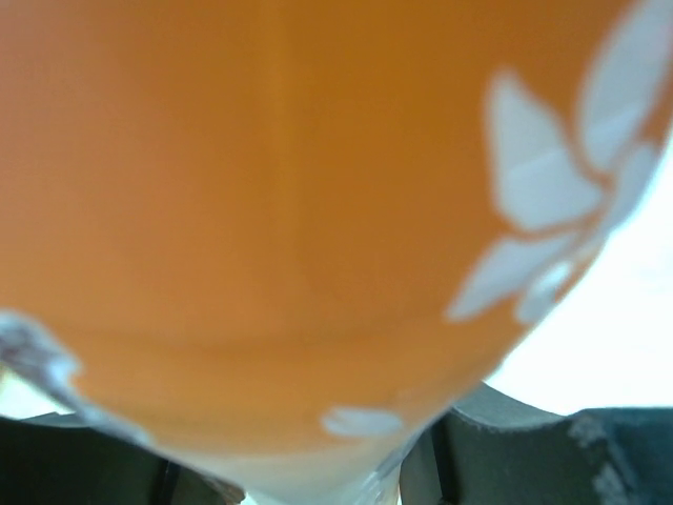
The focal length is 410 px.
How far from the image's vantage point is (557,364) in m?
0.203

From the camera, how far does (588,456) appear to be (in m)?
0.031

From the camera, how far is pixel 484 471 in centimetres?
3.0

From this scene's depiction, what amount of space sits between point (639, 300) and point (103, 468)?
241 mm

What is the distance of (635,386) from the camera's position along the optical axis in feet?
0.629

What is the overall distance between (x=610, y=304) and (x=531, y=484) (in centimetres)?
21.7

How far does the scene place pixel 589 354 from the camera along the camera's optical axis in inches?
7.94

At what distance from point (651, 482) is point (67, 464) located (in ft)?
0.152

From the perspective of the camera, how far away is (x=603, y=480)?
0.030 metres

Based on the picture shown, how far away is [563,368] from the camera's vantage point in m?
0.202

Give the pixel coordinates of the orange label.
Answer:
(263, 209)

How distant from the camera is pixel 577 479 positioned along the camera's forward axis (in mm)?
30

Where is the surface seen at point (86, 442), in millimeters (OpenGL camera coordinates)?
(-21, -15, -33)

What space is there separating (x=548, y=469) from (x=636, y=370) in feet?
0.689

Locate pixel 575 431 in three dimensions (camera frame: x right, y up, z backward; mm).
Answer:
(18, -14, -32)
